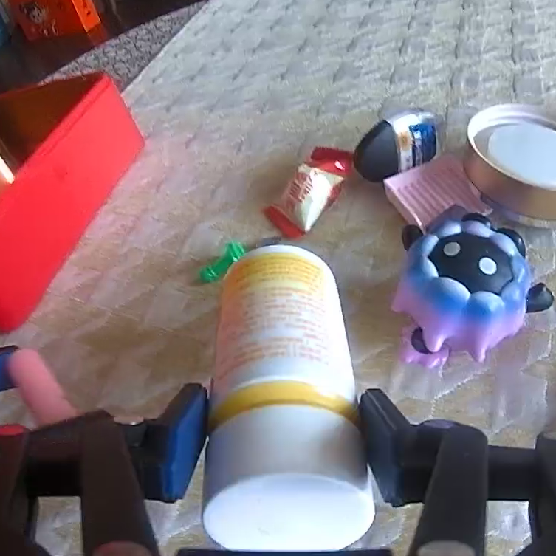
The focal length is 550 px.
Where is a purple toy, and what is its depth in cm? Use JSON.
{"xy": [467, 294], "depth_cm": 18.6}
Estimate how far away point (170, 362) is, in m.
0.251
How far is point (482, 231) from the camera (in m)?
0.196
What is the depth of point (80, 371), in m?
0.261
